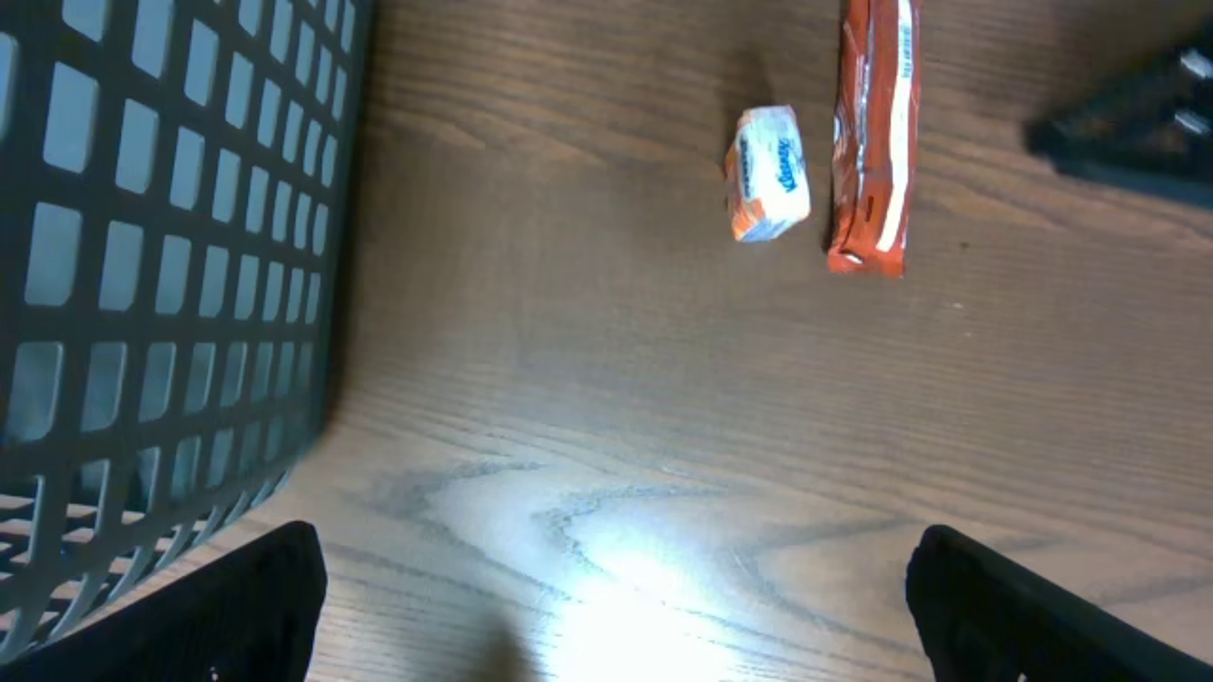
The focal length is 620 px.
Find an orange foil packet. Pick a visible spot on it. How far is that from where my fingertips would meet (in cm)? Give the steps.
Where the fingertips would meet: at (604, 560), depth: about 9.5 cm
Orange foil packet: at (882, 74), depth: about 34.1 cm
Ahead = object depth - fingertip depth = 34.1 - 9.5 = 24.6 cm
Right of the fingertips: about 15.2 cm
Down from the fingertips: about -18.3 cm
Straight-line distance = sqrt(ahead^2 + right^2 + down^2) = sqrt(24.6^2 + 15.2^2 + (-18.3)^2) = 34.2 cm
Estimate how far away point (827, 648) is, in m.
0.359
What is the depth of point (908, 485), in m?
0.358
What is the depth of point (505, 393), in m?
0.369
